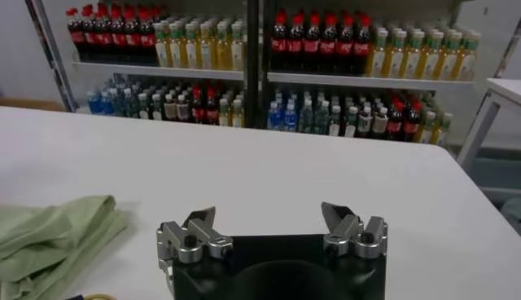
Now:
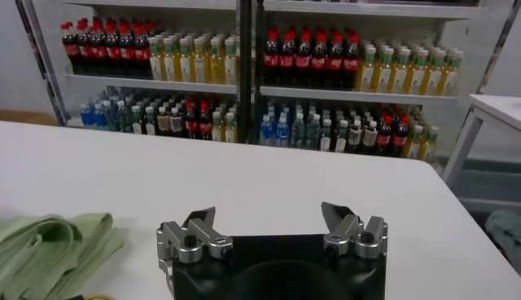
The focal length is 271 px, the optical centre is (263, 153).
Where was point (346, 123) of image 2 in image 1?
[355, 110]
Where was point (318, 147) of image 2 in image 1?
[327, 134]
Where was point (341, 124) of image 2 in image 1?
[350, 111]
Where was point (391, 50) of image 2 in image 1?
[404, 33]
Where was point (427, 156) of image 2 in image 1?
[440, 143]
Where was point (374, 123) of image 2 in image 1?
[385, 110]
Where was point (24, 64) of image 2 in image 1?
[31, 53]
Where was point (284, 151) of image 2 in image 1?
[294, 136]
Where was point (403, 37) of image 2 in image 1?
[416, 20]
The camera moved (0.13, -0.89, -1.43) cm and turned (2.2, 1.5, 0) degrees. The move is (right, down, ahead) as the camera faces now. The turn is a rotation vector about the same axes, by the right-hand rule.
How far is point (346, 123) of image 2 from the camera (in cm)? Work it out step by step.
Match in image 1: (355, 110)
Lens distortion: small
Corrected for the turn = (355, 110) rotated by (-2.2, -1.5, 0) degrees = (347, 121)
Shift in y = 121 - 123 = -2 px, too small to triangulate
Depth ≈ 129.5 cm
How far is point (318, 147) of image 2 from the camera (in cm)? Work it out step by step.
Match in image 1: (327, 134)
Lens distortion: small
Corrected for the turn = (327, 134) rotated by (-2.2, -1.5, 0) degrees = (319, 145)
Shift in y = 145 - 147 = -2 px, too small to triangulate
Depth ≈ 136.7 cm
